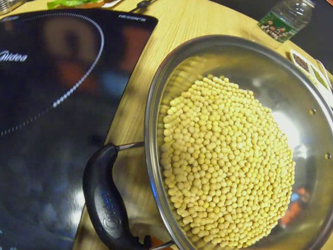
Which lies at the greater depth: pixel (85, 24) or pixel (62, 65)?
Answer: pixel (85, 24)
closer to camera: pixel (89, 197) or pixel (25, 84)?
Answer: pixel (89, 197)
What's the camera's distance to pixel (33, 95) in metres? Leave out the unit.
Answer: 0.120
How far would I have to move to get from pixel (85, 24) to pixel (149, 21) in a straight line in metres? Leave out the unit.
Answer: 0.070
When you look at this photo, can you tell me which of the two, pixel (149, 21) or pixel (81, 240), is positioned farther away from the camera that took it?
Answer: pixel (149, 21)
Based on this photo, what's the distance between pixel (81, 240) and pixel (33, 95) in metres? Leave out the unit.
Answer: 0.140
